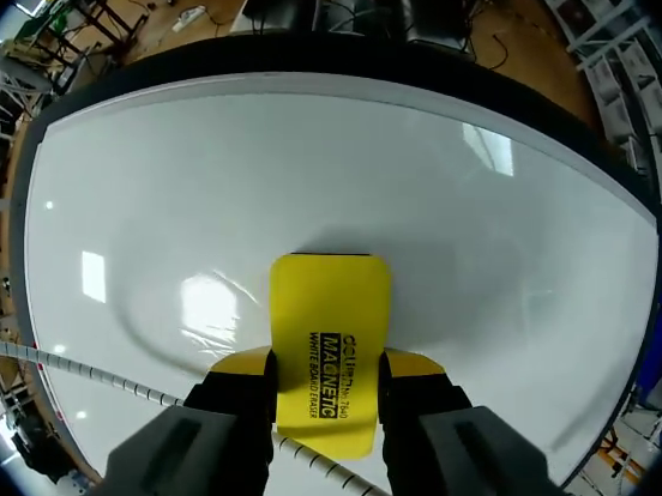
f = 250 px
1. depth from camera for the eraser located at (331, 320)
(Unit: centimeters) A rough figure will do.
The depth is 9 cm.
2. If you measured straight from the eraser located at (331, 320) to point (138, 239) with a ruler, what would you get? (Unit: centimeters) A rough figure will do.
I get 13 cm.
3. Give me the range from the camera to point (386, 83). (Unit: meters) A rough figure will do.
I'd estimate 0.12 m.
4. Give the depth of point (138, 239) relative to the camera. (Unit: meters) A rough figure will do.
I'd say 0.13 m.
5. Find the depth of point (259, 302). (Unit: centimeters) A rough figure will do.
13 cm.
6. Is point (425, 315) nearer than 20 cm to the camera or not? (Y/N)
Y
